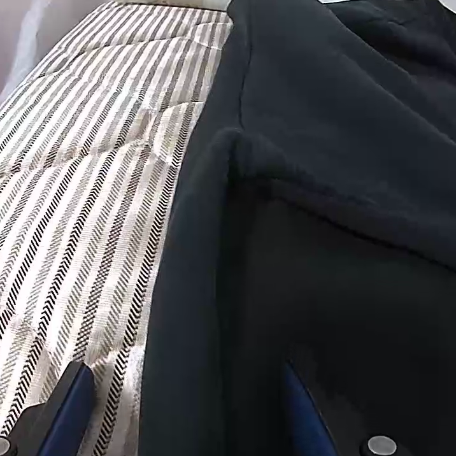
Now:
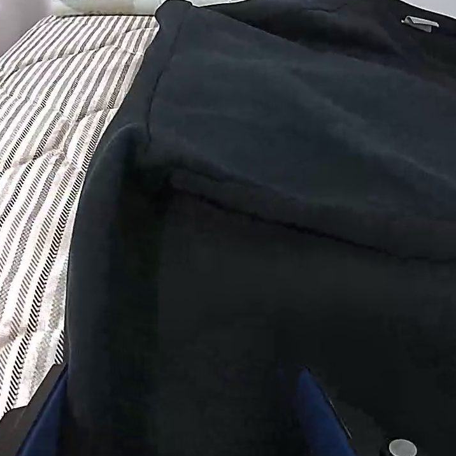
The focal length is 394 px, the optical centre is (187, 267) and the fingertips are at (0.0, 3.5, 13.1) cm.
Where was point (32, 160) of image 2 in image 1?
[113, 149]
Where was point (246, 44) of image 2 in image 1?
[330, 49]
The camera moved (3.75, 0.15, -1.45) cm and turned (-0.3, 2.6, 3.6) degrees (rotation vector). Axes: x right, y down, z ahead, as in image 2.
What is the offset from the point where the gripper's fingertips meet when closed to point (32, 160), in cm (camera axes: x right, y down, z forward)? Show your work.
In image 1: (113, 149)
Lens distortion: too large to triangulate
Estimated depth ~ 20.5 cm
Right of the camera ~ -8.8 cm
Down from the camera ~ -6.1 cm
Offset = (right, down, depth) - fingertips = (-8.8, -6.1, 20.5) - (0.0, 3.5, 13.1) = (-8.8, -9.6, 7.4) cm
Between the fingers? no
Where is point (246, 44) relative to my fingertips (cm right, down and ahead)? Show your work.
In image 1: (330, 49)
Lens distortion: too large to triangulate
Estimated depth ~ 25.8 cm
Right of the camera ~ 4.4 cm
Down from the camera ~ -16.7 cm
Offset = (right, down, depth) - fingertips = (4.4, -16.7, 25.8) - (0.0, 3.5, 13.1) = (4.4, -20.2, 12.7) cm
Between the fingers? no
